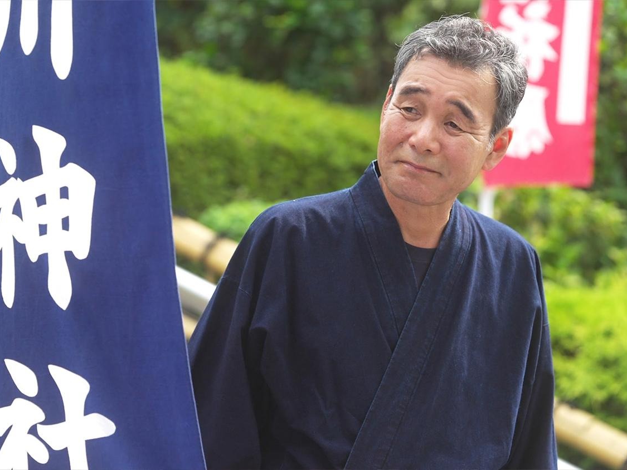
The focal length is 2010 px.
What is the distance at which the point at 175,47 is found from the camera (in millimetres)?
17983

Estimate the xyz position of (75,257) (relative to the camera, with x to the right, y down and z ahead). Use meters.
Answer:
(-0.42, 0.04, 3.51)

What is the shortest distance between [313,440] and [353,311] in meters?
0.28

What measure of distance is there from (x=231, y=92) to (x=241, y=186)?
4.42 feet

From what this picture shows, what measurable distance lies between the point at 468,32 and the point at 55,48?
969mm

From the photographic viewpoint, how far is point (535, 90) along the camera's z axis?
924cm

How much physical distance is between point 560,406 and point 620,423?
106 cm

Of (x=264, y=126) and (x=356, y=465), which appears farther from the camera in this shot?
(x=264, y=126)

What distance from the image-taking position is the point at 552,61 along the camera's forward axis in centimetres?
926

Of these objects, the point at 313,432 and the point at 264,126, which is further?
the point at 264,126

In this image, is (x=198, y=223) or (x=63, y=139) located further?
(x=198, y=223)

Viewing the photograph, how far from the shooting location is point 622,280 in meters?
12.0

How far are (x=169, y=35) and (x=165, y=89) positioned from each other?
234 inches

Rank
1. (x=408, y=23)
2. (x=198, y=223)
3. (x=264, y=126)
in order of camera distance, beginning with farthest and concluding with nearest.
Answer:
(x=408, y=23) > (x=264, y=126) > (x=198, y=223)

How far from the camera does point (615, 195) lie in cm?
1522

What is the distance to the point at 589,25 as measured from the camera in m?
9.31

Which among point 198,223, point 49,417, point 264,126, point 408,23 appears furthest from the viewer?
point 408,23

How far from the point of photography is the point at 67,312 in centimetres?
353

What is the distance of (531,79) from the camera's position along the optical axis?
30.4ft

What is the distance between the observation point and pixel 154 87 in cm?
347

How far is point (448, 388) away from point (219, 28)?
1276 centimetres

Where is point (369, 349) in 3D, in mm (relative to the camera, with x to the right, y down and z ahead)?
(114, 235, 4119)

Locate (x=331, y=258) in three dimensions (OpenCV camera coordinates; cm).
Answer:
(4, 5, 422)
